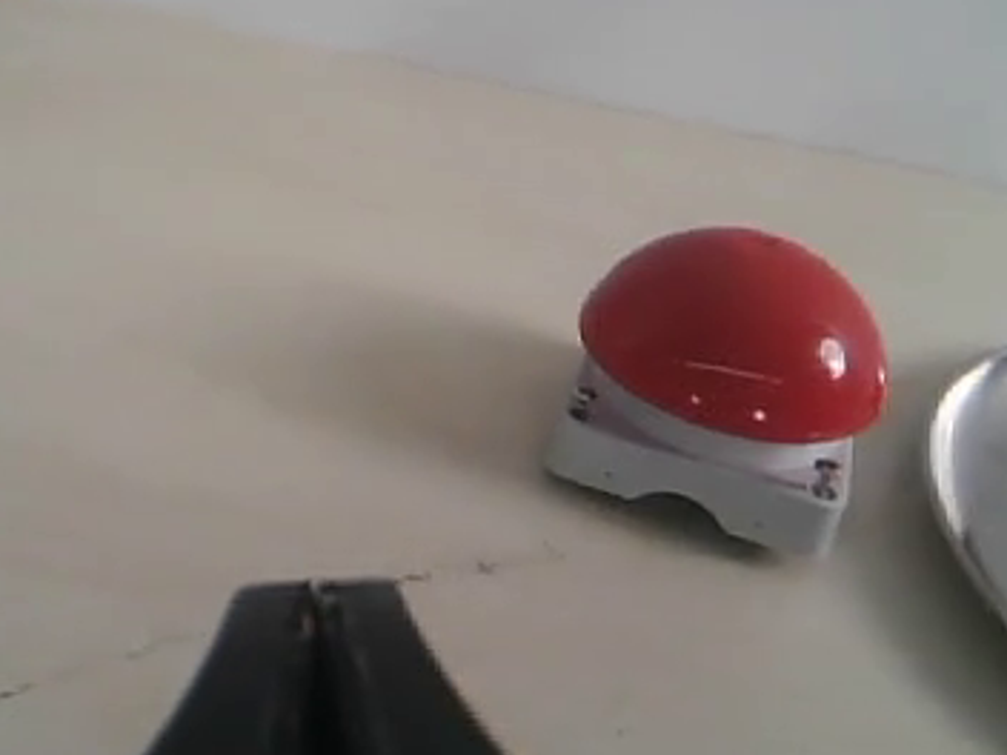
Operator: What's the distance to the red button at (733,333) from the camera position?
Robot: 40.6 cm
Operator: Judging by the image, how wide do you think the red button at (733,333) is?
Robot: 8.7 cm
